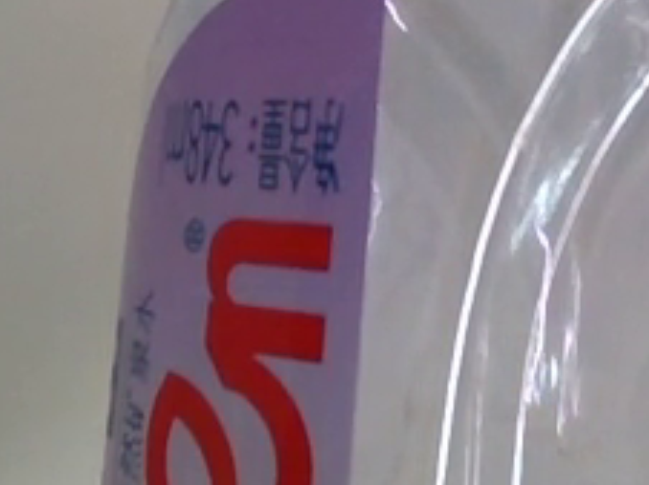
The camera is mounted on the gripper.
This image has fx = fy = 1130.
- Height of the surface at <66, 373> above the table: 0mm
